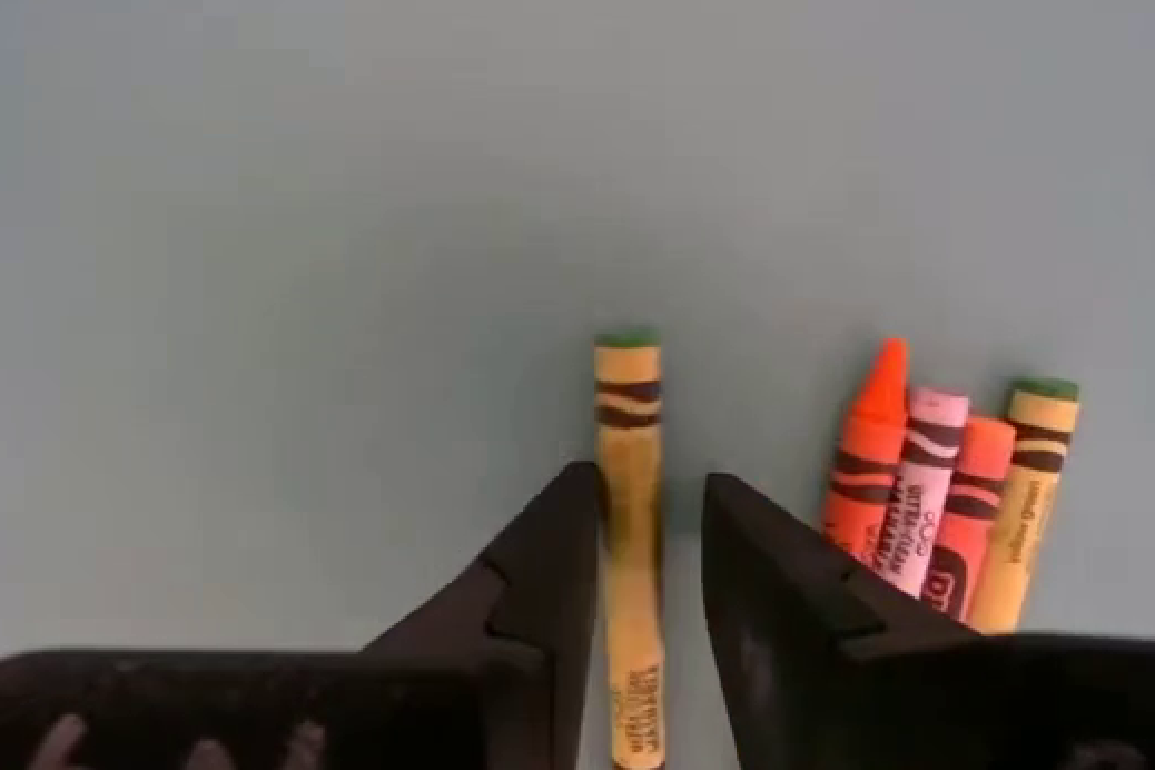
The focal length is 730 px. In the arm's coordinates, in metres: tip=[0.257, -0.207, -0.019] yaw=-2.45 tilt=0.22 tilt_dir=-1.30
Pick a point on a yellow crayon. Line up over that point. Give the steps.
Yellow crayon: at (628, 432)
Where the gripper would land: (638, 506)
Error right in the image ≈ -0.004 m
Error up in the image ≈ 0.015 m
Image right, in the arm's axes = (cos(yaw), sin(yaw)) = (cos(-2.45), sin(-2.45)) = (-0.770, -0.638)
Image up, in the arm's axes = (-sin(yaw), cos(yaw)) = (0.638, -0.770)
Move = error right × image right + error up × image up = -0.004 × (-0.770, -0.638) + 0.015 × (0.638, -0.770) = (0.013, -0.009) m
Target = tip + move = (0.257, -0.207) + (0.013, -0.009) = (0.270, -0.216) m
Length of the move = √(0.013² + (-0.009)²) = 0.016 m
Lined up to begin with (within 0.02 m)? 0.016 < 0.02, so yes
